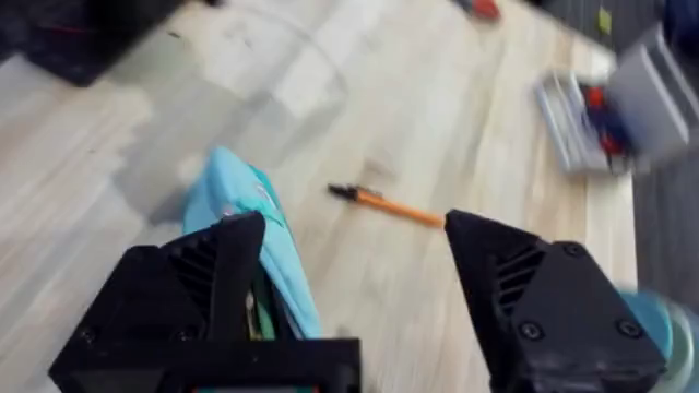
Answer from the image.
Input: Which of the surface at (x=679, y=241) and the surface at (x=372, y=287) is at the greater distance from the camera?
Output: the surface at (x=679, y=241)
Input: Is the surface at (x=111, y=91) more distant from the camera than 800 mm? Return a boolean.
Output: false
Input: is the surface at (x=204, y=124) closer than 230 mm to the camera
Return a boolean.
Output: false
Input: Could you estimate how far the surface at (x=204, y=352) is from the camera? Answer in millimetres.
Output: 103 mm
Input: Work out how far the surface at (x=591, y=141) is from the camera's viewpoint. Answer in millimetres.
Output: 580 mm
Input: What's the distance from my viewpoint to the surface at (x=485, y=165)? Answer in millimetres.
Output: 540 mm
